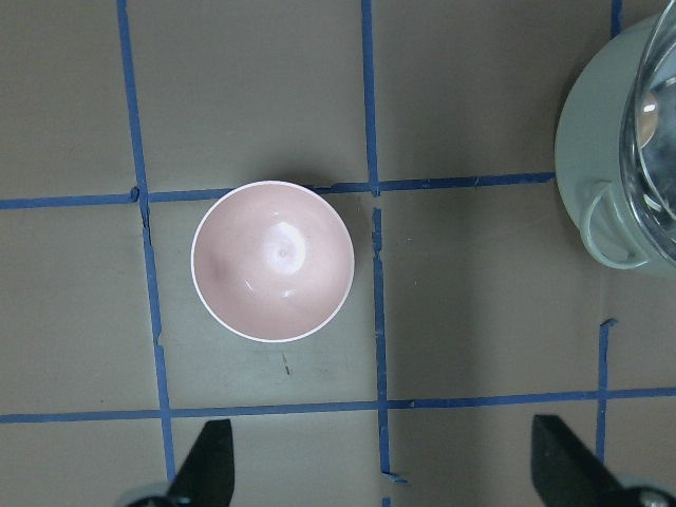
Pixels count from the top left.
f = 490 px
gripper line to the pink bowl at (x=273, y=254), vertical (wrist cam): 0.02 meters up.
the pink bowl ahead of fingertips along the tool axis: 0.35 meters.
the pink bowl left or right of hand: Left.
